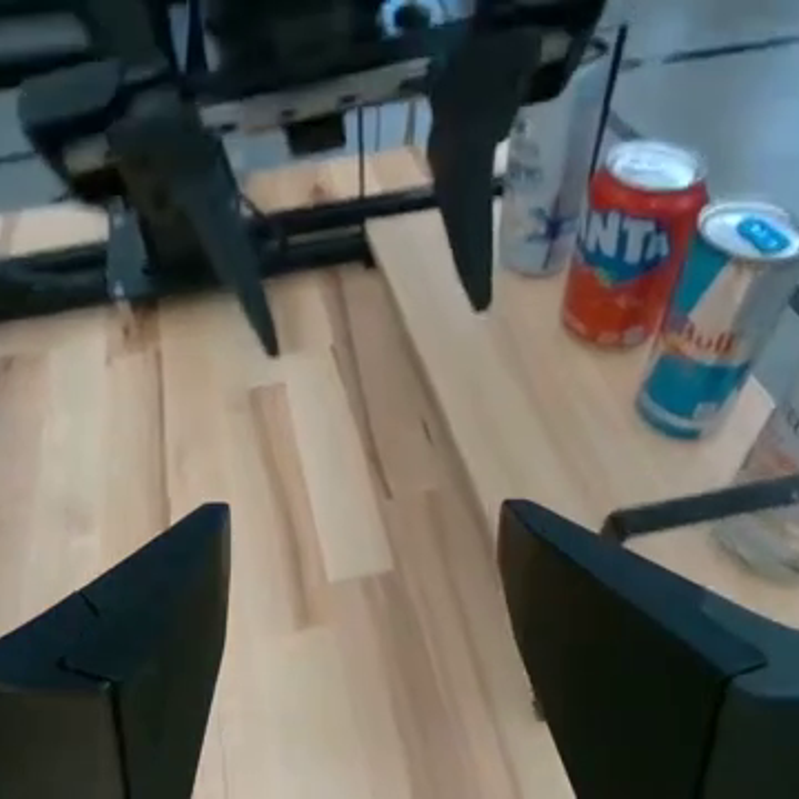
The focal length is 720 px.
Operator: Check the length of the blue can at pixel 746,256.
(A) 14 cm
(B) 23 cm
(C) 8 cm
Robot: A
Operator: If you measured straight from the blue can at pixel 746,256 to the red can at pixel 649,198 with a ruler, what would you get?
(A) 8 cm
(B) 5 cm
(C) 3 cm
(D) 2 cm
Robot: A
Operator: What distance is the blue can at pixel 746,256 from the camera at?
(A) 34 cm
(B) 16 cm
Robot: A
